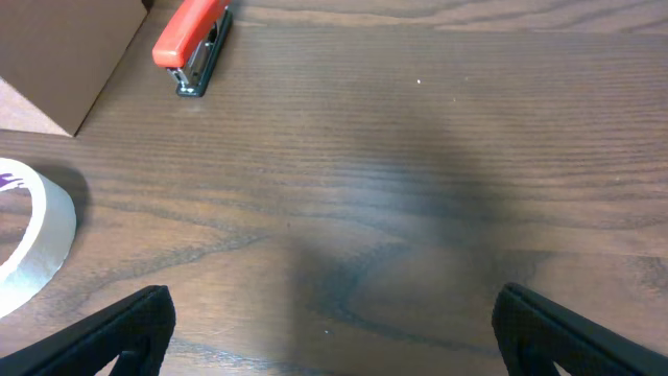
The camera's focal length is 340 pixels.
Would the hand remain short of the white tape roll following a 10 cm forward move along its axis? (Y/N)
N

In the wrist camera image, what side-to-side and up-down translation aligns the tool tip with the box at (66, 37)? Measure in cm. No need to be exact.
left by 17 cm, then up by 7 cm

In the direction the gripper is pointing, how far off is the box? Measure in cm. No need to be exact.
about 16 cm

